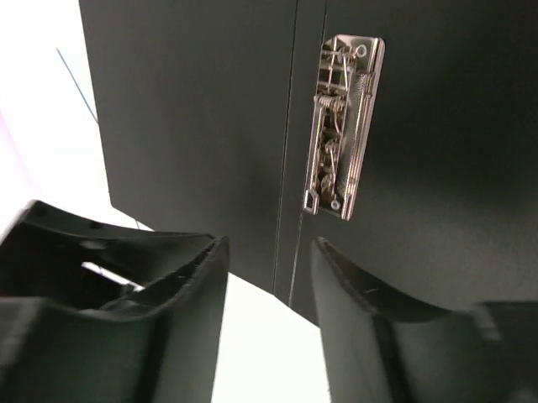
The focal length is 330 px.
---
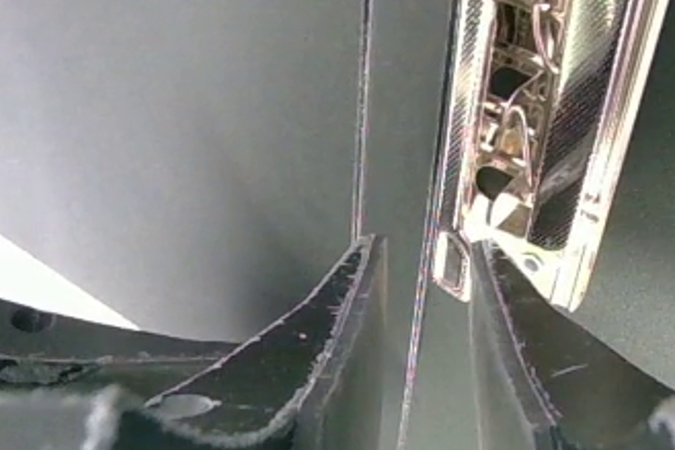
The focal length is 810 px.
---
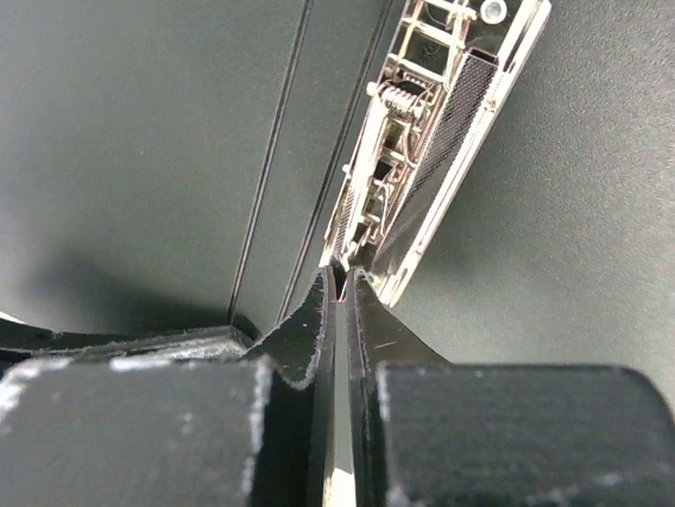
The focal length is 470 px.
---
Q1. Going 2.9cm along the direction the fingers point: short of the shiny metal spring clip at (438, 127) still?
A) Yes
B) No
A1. B

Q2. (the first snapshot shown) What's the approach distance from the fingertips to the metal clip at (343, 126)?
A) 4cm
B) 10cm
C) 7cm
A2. C

